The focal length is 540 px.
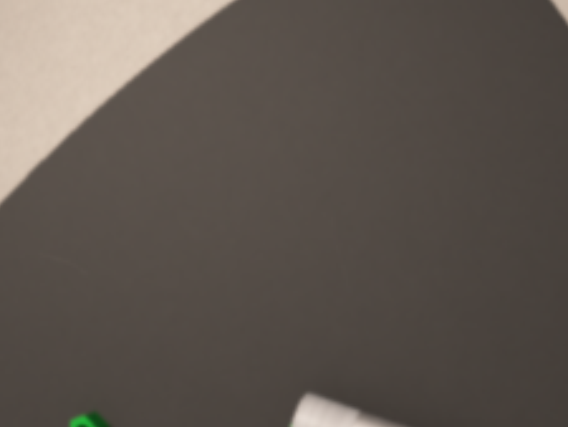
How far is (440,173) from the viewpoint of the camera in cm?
20.7

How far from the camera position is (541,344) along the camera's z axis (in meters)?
0.187

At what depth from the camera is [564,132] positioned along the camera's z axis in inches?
7.51

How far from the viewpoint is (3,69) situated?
123.8cm

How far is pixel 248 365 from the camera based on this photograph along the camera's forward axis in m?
0.230

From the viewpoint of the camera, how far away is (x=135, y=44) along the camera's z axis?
3.557 ft

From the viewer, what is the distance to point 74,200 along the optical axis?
27.1 centimetres

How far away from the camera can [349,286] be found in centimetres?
21.6
